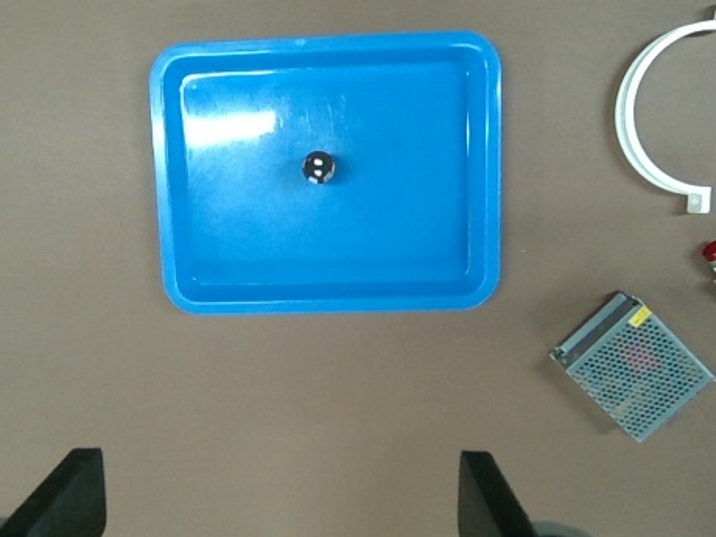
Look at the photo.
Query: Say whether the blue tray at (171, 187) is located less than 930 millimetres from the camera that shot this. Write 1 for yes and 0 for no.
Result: 1
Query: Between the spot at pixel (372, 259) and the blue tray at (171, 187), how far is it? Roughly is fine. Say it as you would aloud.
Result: two hundred sixteen millimetres
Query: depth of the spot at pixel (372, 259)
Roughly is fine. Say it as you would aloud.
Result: six hundred twenty-seven millimetres
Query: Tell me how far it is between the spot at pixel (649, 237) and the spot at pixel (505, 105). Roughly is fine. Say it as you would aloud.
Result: two hundred two millimetres
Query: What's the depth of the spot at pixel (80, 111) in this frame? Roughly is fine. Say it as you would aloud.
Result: five hundred ninety-five millimetres
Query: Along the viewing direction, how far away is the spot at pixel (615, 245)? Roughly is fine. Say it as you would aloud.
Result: six hundred thirty-two millimetres
